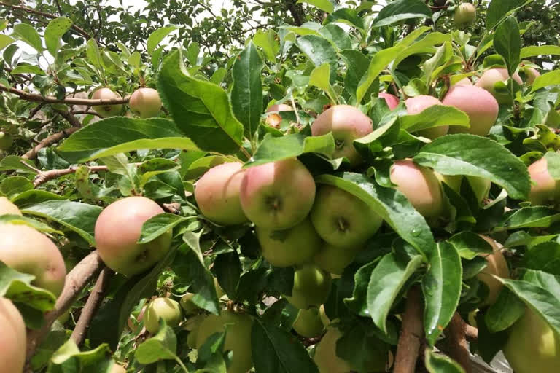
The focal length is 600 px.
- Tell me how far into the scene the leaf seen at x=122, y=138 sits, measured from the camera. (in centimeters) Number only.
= 49.9
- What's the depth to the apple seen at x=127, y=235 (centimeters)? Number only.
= 49.3
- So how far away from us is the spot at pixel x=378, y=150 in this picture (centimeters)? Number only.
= 49.6
